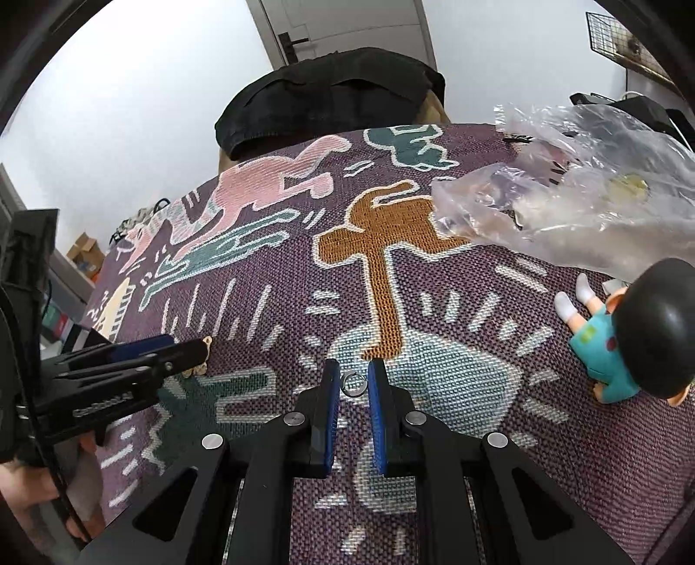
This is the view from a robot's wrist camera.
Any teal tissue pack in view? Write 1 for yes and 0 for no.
0
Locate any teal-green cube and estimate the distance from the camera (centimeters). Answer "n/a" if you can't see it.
n/a
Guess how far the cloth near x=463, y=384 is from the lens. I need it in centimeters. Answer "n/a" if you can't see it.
around 13.1 cm
